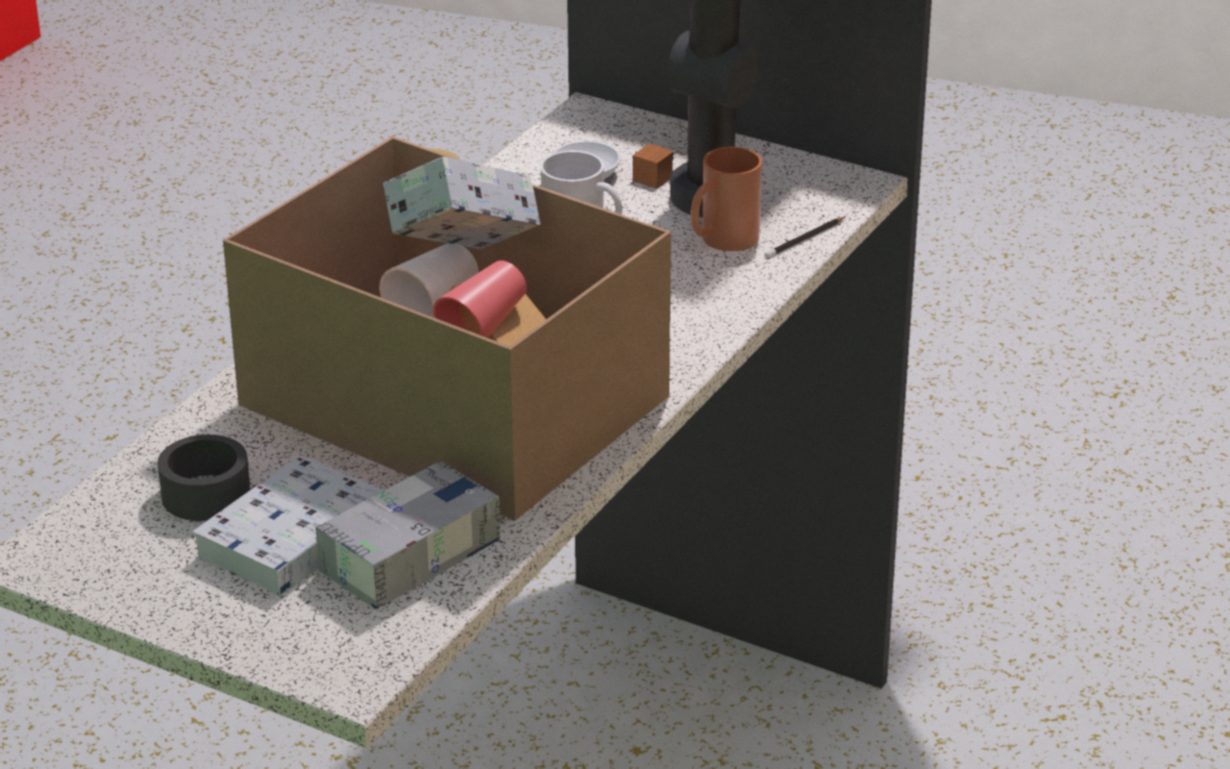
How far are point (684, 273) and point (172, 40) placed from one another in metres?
2.805

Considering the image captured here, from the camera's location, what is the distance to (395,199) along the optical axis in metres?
3.030

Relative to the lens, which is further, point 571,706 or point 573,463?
point 571,706

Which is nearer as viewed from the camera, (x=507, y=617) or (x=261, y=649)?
(x=261, y=649)

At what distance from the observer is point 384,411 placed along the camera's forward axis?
300.3 centimetres

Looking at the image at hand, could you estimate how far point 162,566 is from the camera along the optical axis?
289.1 cm

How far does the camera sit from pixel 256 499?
2935 millimetres

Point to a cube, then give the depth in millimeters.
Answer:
[652,165], 3565 millimeters

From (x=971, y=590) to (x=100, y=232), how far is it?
1.919 meters

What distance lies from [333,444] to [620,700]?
3.605ft

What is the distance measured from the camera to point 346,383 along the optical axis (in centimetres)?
301.9

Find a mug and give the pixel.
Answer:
(729, 199)

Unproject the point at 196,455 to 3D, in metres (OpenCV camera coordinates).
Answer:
(-0.463, 0.078, 3.015)

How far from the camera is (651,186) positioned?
11.758 feet

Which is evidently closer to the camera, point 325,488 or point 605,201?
point 325,488

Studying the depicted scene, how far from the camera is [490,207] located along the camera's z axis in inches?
119.67

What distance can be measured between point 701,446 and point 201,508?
1.213 metres

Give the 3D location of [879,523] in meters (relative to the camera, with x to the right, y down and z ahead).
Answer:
(0.381, 0.200, 3.916)

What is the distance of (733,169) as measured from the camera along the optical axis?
3458 millimetres
